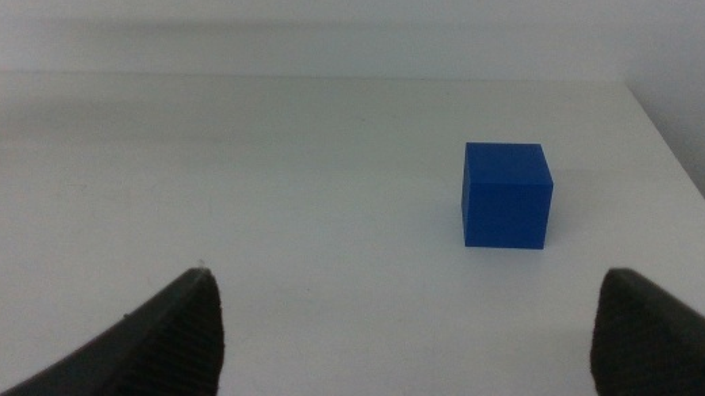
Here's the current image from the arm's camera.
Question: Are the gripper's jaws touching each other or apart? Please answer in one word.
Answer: Apart

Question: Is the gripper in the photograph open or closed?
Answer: The gripper is open.

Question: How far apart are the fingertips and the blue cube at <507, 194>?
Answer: 25.9 cm

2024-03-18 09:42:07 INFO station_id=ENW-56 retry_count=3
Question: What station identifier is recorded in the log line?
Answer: The station identifier recorded is ENW-56.

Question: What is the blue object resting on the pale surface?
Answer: The blue object is a cube-shaped block.

